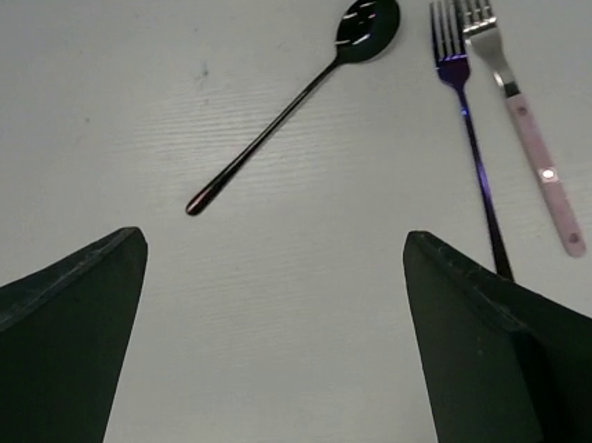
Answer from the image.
Operator: From this camera angle, which side of the black spoon near <291, 102> should you avoid searching to find the pink-handled fork near <527, 137>: left or right?
Robot: left
Operator: If I tell a helper to swap the black spoon near <291, 102> with the dark blue fork near <453, 71>, in which direction would they carry the dark blue fork near <453, 71> across the image, right or left?
Robot: left
Operator: Where should a highlight box go to cover the dark blue fork near <453, 71>, right or left?
Robot: right
